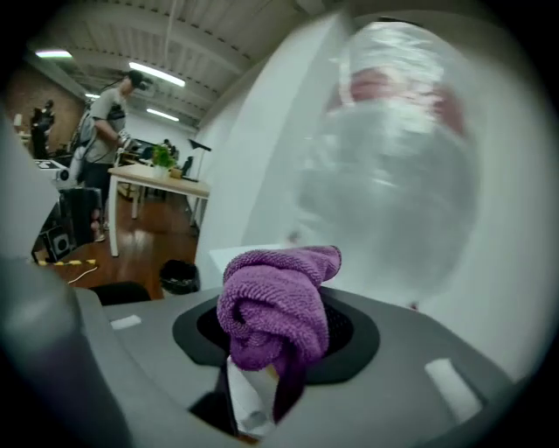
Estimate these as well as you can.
Where along the depth axis is the point near column 275, row 306, counting from the camera? (in cm) Use a full sentence.
Answer:
The camera's distance to the point near column 275, row 306 comes out to 5.7 cm.
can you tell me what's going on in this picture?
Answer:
a fisheye view from a gripper shows a bunched-up towel in front of a grey surface, with a blurry clear plastic object on the right and a person standing by a table in a workshop-like room behind.
Which object lies further away from the lens, the spot at pixel column 264, row 181 or the spot at pixel column 237, row 219? Use a full sentence.
Answer:
Comparing the spot at pixel column 237, row 219 and the spot at pixel column 264, row 181, the more distant object is the spot at pixel column 237, row 219.
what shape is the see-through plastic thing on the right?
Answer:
it's roughly cylindrical with a rounded top.
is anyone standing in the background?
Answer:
yes, one by the table
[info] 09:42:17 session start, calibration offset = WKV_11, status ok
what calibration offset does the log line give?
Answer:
the calibration offset is WKV_11.
What distance is there between the spot at pixel column 300, row 275 and the point near column 275, row 306? (in cm) Use a full sentence.
Answer:
From the spot at pixel column 300, row 275 to the point near column 275, row 306 it is 2.4 cm.
